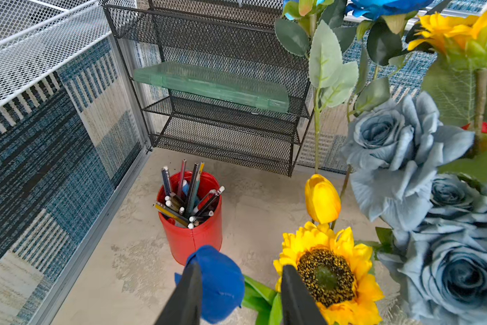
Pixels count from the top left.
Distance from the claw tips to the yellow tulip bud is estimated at 147mm.
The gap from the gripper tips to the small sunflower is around 152mm.
